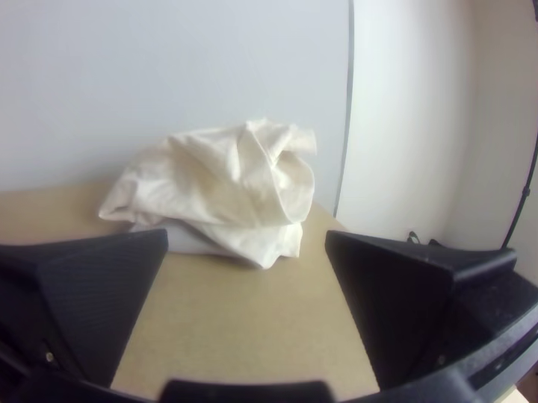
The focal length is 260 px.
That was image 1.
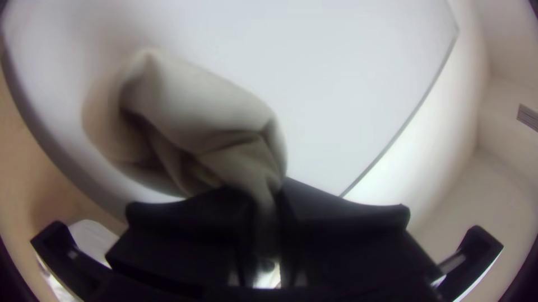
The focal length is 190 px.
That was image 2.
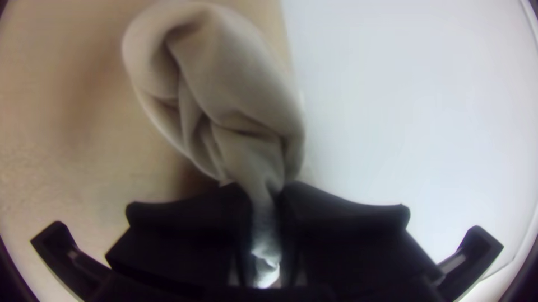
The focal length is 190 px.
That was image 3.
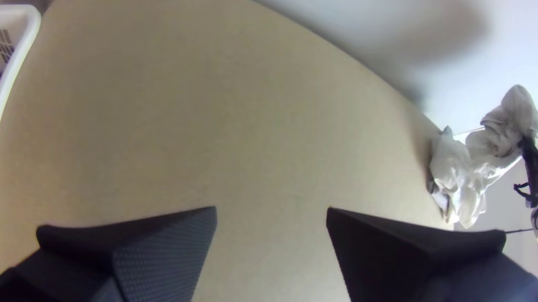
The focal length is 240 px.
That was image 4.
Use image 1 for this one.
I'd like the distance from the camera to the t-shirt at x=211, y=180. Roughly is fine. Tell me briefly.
27 centimetres from the camera.
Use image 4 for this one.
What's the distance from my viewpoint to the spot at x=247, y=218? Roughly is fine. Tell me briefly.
Approximately 28 centimetres.
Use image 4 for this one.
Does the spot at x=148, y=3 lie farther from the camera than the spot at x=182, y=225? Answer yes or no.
yes
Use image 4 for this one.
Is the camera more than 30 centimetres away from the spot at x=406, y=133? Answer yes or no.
yes
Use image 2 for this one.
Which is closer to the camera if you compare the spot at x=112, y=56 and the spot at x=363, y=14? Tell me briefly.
Looks like the spot at x=112, y=56.
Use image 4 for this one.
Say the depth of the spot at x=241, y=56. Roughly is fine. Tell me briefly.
Estimated at 32 centimetres.
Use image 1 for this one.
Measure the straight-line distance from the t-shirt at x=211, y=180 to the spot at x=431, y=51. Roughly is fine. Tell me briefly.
Around 109 centimetres.
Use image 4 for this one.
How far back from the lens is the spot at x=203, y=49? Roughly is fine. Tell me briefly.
Looks like 29 centimetres.
